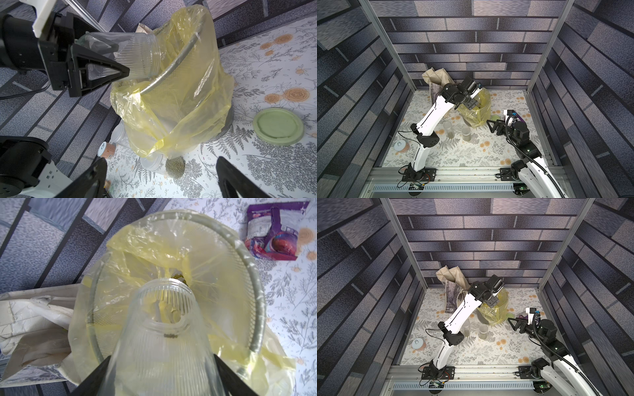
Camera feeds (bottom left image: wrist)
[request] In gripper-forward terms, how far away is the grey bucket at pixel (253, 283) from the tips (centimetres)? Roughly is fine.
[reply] Approx. 4 centimetres
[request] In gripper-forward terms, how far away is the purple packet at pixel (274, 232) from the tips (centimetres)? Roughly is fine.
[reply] Approx. 27 centimetres
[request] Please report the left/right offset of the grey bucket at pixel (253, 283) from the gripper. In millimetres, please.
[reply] Right by 95 millimetres
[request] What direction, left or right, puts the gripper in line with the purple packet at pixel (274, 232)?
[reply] Right
